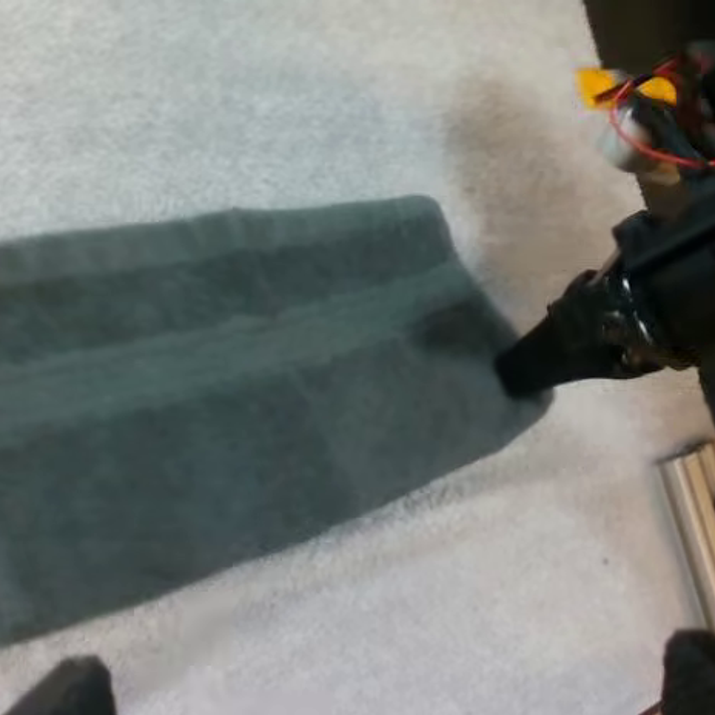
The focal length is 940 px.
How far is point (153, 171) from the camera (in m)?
0.371
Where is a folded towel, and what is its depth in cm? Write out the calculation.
Position in the image: (176, 401)
Opposite edges: (149, 226), (268, 552)
Size in the image = sqrt((268 - 149)^2 + (552 - 226)^2) = 347 px
Actual size ≈ 13.6 cm
Distance = focal length * actual size / size in the image = 940 * 13.6 / 347 = 36.8 cm
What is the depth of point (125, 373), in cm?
34.7
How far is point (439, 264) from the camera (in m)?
0.481
